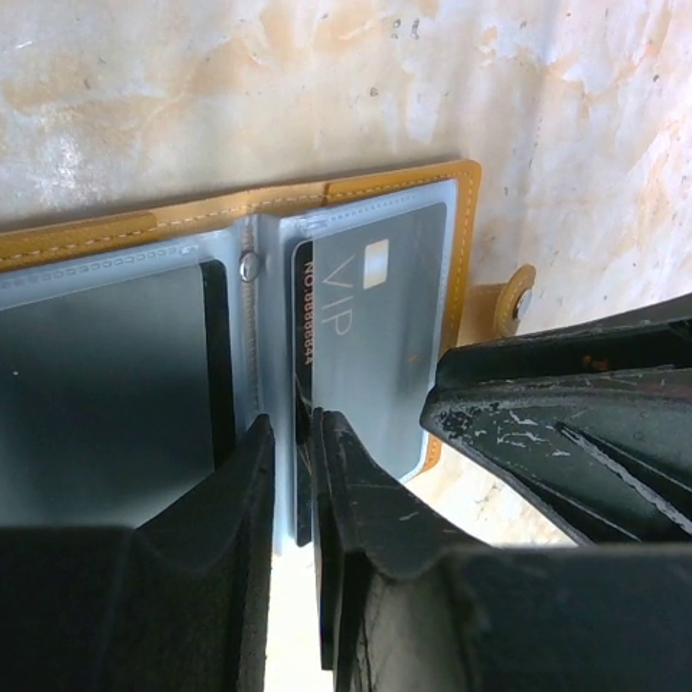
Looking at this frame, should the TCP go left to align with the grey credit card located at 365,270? No
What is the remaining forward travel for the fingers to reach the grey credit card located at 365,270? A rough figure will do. Looks like 3 centimetres.
